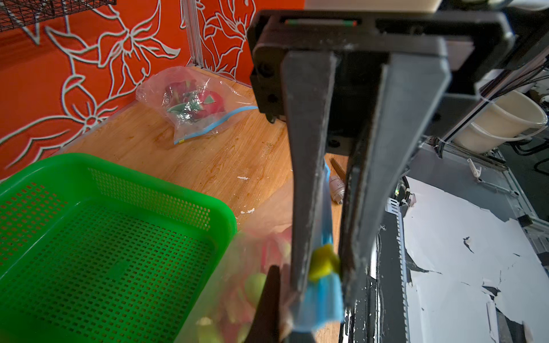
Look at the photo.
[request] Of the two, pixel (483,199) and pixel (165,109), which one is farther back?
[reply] Probably pixel (483,199).
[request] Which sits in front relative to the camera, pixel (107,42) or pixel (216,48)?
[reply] Pixel (107,42), by the look of it.
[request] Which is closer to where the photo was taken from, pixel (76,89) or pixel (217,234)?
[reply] Pixel (217,234), by the look of it.
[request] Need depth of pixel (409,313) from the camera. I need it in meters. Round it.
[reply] The camera is 0.38 m from pixel (409,313).
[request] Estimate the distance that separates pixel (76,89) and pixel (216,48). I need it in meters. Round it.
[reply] Straight line: 0.48 m.
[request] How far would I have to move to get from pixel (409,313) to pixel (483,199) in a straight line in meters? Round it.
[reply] It's about 0.49 m.
